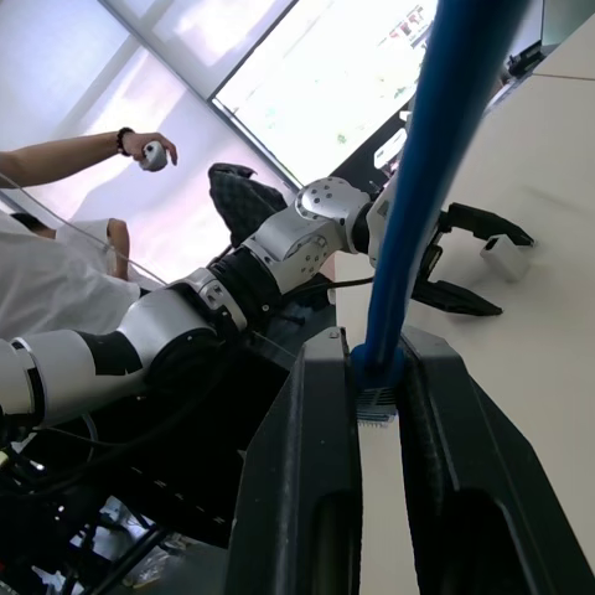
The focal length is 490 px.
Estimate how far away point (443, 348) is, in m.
0.082
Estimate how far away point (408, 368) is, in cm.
8.0
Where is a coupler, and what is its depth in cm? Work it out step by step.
Location: (506, 257)
Edges: (487, 241), (523, 274)
Size in the image = √((523 − 487)² + (274 − 241)²) = 49 px
Actual size ≈ 3.8 cm
Distance = focal length × actual size / size in the image = 490 × 3.8 / 49 = 38.0 cm
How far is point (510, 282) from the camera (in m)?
0.388
